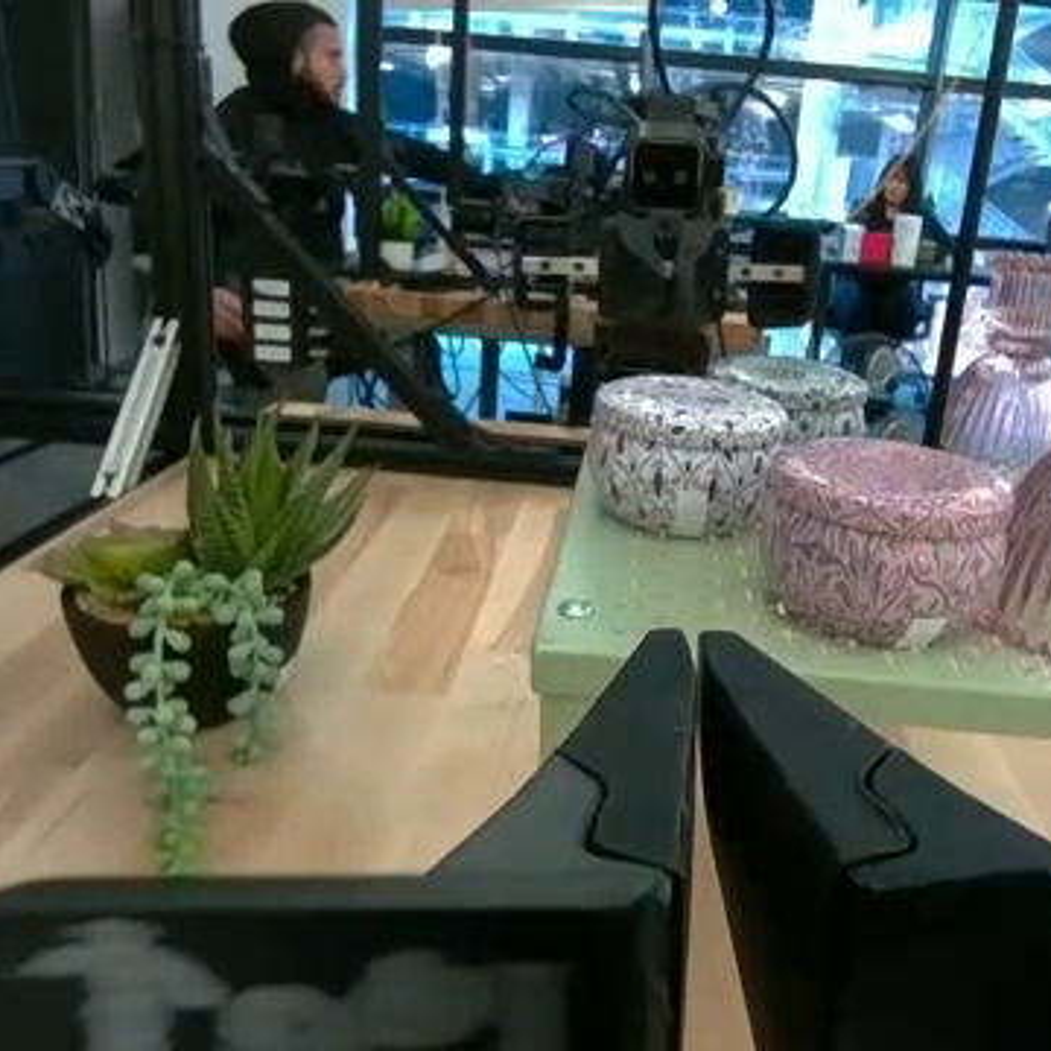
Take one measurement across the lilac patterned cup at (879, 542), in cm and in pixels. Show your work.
Actual size ≈ 6.0 cm
Edges: (759, 518), (1002, 567)
Size in the image = √((1002 − 759)² + (567 − 518)²) = 248 px
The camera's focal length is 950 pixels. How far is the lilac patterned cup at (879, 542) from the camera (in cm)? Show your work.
Depth = focal length × actual size ÷ size in the image = 950 × 6.0 ÷ 248 = 23.0 cm
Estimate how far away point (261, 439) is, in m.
0.400
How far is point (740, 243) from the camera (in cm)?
58.2
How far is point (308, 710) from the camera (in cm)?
43.0
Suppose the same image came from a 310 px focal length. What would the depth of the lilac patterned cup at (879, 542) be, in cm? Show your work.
Depth = focal length × actual size ÷ size in the image = 310 × 6.0 ÷ 248 = 7.5 cm
